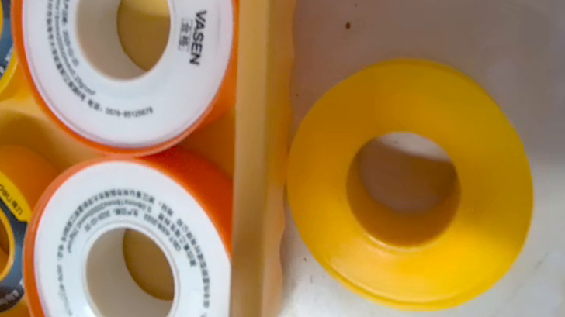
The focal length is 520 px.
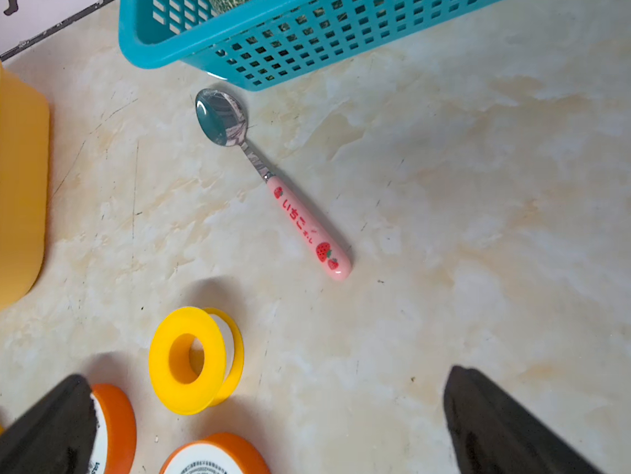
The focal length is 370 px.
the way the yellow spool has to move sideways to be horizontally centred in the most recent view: right.
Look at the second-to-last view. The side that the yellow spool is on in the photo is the right.
